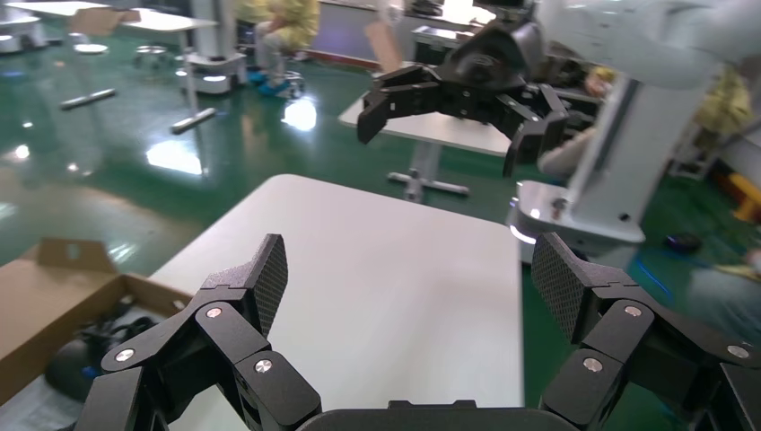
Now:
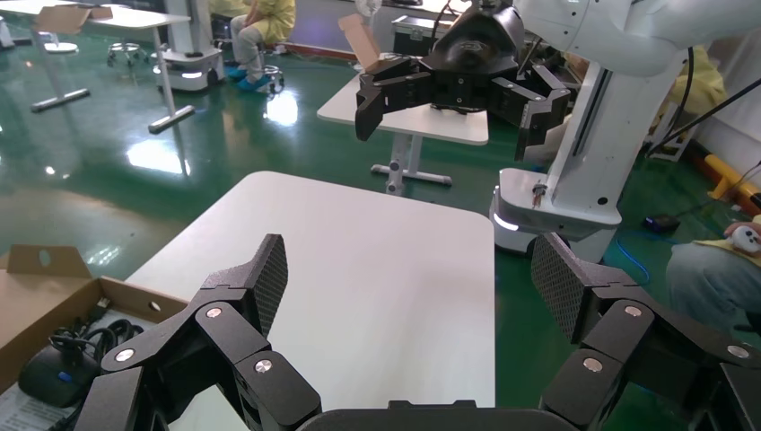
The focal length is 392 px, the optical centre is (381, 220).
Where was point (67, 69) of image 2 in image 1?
[96, 69]
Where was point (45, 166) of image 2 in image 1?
[69, 163]
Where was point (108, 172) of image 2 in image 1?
[129, 171]
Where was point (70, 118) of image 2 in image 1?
[96, 116]
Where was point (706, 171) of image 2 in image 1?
[730, 190]
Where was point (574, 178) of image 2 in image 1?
[596, 192]
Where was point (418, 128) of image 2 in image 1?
[438, 137]
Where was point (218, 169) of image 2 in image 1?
[236, 171]
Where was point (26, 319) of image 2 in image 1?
[53, 312]
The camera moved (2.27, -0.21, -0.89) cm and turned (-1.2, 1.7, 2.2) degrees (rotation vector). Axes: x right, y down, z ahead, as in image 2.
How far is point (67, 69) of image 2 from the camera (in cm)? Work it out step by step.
In image 1: (96, 69)
Lens distortion: small
Corrected for the turn = (96, 69) rotated by (1.2, -1.7, -2.2) degrees = (69, 68)
Shift in x = 69 - 67 = 2 px, too small to triangulate
Estimated depth ≈ 417.4 cm
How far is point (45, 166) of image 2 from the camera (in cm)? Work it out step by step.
In image 1: (69, 163)
Lens distortion: small
Corrected for the turn = (69, 163) rotated by (1.2, -1.7, -2.2) degrees = (46, 166)
Shift in x = 46 - 45 = 1 px, too small to triangulate
Estimated depth ≈ 245.1 cm
